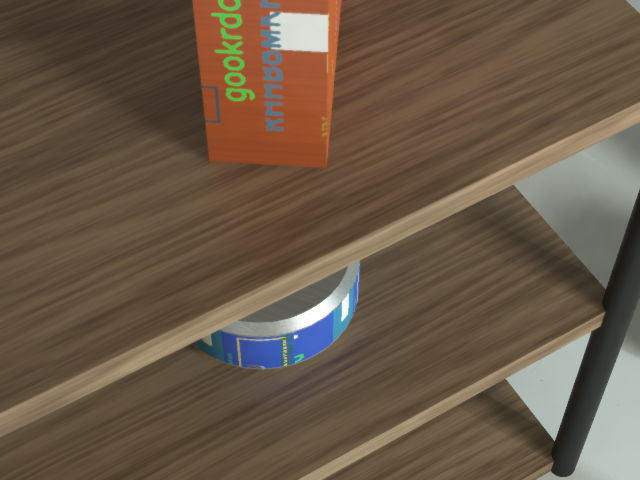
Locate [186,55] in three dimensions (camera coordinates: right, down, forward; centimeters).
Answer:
(-4.7, -6.5, 44.4)

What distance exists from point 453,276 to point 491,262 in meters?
0.020

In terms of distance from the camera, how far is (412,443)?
68.5 cm

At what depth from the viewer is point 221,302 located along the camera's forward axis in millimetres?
383

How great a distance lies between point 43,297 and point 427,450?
0.346m

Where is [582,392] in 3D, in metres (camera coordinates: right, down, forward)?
(0.129, 0.075, 0.614)

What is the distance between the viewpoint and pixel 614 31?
452mm

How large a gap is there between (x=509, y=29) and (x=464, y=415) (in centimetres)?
29.9

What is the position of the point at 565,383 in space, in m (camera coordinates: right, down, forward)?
(0.141, 0.083, 0.722)

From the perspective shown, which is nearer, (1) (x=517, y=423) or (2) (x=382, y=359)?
(2) (x=382, y=359)

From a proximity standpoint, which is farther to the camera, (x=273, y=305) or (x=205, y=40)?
(x=273, y=305)

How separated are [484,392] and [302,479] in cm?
21.6

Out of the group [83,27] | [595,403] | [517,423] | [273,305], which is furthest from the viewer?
[517,423]

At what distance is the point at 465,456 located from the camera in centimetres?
68.0

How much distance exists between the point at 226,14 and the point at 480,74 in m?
0.115

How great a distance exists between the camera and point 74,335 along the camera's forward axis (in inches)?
14.78

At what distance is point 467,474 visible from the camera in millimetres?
674

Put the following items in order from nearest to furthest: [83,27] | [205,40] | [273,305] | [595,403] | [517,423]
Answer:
[205,40]
[83,27]
[273,305]
[595,403]
[517,423]

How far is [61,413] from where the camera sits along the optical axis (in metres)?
0.528

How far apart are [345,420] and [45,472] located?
0.125 meters

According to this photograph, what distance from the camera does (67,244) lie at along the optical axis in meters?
0.395

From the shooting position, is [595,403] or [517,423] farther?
[517,423]

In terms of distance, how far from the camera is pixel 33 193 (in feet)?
1.337
